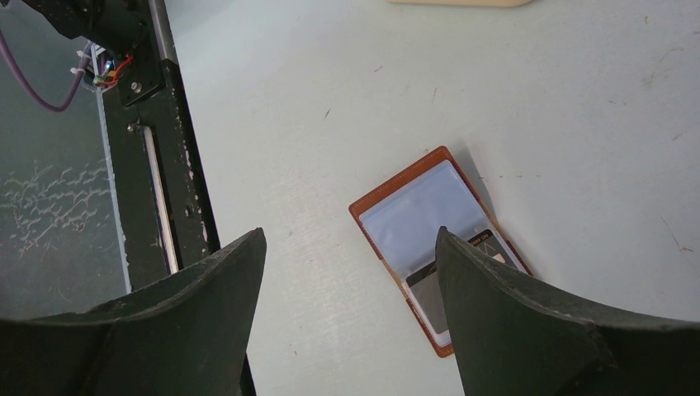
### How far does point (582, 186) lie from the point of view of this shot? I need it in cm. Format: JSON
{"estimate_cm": 30}

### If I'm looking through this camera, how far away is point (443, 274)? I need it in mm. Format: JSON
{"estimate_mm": 138}

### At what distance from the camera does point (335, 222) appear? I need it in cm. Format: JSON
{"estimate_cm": 36}

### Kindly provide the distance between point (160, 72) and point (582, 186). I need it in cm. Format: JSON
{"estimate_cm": 50}

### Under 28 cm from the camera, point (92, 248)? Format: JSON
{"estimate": false}

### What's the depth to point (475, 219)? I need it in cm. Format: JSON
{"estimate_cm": 31}

